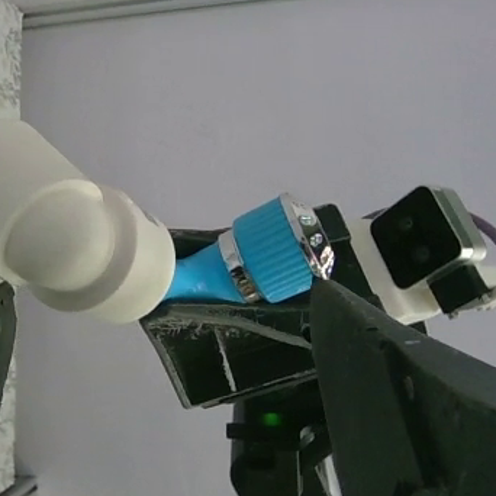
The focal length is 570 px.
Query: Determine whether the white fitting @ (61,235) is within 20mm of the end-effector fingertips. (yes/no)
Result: No
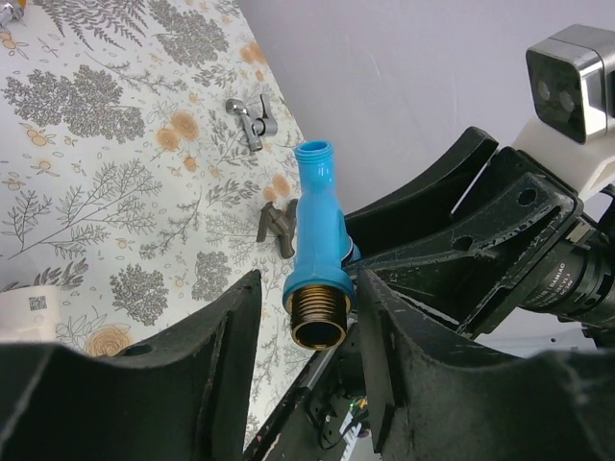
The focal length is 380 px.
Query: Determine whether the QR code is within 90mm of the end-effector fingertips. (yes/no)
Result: No
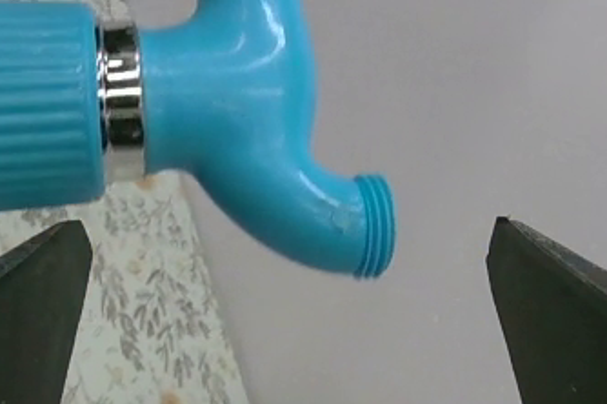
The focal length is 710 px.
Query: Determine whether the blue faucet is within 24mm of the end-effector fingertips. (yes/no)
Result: No
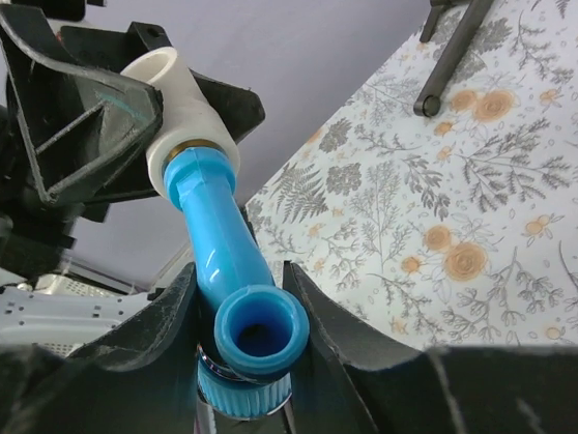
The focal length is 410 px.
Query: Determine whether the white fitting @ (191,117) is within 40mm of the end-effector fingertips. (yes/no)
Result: No
